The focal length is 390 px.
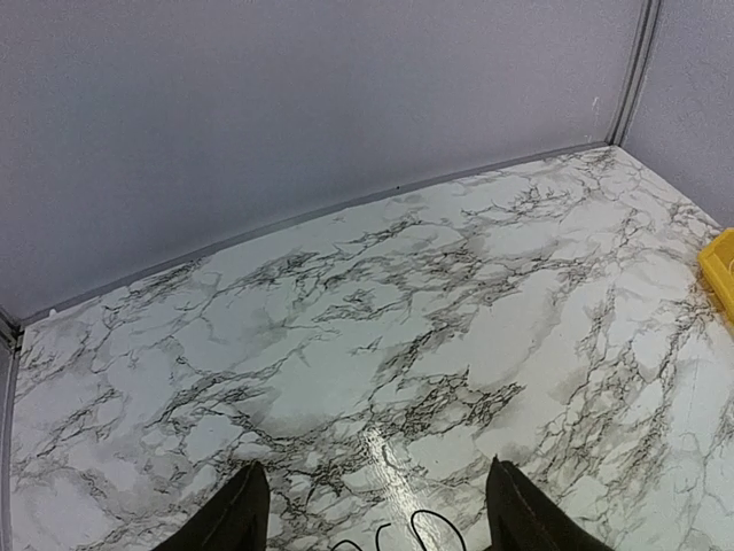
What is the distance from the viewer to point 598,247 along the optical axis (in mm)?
462

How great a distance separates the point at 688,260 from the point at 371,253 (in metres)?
0.471

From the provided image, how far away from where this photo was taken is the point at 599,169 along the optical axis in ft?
1.971

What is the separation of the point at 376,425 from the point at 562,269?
0.959 ft

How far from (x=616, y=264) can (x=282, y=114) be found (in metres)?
0.462

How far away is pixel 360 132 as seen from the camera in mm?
485

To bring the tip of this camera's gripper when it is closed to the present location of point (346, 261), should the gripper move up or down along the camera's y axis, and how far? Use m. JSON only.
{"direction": "up", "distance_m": 0.079}

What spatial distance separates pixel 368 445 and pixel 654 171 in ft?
2.603

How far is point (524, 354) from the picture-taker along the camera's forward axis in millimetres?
361

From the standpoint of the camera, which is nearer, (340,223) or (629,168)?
(340,223)

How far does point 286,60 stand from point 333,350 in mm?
321

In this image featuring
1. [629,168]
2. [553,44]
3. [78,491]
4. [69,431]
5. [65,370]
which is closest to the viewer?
[78,491]

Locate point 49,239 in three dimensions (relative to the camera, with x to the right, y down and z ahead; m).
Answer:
(-0.416, -0.057, 0.375)

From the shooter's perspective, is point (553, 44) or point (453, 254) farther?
point (553, 44)

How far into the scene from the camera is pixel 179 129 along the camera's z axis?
1.239 ft

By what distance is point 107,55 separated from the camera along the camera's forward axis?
284mm

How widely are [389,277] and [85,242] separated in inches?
15.57

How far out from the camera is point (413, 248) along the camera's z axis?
1.529 feet

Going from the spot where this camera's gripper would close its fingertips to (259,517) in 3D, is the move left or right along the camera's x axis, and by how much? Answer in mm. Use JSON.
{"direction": "left", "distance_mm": 31}

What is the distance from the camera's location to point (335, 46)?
1.281ft

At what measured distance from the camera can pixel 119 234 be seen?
1.394ft

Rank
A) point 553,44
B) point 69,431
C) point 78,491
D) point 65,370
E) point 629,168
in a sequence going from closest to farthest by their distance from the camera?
point 78,491 < point 69,431 < point 65,370 < point 553,44 < point 629,168

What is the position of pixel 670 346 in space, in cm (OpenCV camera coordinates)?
(34.1, 7.2, 35.3)

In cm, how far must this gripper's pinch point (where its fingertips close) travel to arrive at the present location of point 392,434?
23.3

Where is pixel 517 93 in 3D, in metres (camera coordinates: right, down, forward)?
(0.229, -0.303, 0.539)

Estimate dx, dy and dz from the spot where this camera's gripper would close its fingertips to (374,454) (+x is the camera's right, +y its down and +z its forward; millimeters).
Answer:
(-1, 88, 209)

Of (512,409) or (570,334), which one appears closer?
(512,409)
